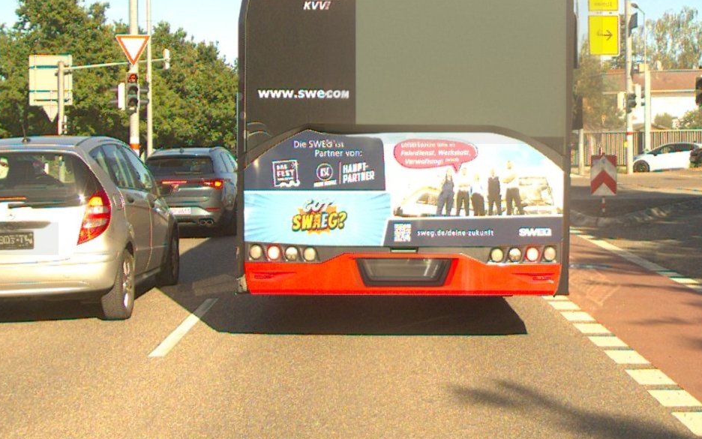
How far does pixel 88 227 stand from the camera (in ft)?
33.7

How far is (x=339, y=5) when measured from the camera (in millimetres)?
8923

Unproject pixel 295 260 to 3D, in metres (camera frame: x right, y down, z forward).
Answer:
(-0.42, 0.30, 9.16)

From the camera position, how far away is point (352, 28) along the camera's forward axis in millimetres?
8985

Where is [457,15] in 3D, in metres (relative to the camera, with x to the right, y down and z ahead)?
(0.79, -1.44, 8.91)

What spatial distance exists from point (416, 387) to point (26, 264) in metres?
4.12

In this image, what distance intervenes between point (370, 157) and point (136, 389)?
2420mm

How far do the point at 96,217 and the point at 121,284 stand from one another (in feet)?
1.98

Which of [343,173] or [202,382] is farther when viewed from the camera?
[343,173]

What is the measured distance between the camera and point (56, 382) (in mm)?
8173

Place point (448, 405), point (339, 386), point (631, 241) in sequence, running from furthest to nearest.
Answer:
1. point (631, 241)
2. point (339, 386)
3. point (448, 405)

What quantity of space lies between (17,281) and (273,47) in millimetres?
3118

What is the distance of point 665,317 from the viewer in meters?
10.7

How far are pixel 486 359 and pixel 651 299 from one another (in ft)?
12.6

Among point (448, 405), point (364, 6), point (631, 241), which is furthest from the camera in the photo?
point (631, 241)

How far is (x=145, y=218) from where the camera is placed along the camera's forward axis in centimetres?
1145

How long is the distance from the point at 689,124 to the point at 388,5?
58.5 metres

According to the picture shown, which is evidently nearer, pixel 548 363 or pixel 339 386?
pixel 339 386

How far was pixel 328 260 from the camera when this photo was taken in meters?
9.03

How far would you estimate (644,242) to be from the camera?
1898cm

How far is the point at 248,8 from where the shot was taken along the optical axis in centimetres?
905

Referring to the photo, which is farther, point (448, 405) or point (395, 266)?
point (395, 266)

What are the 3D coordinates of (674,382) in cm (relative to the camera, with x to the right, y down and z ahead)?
(212, 102, 792)
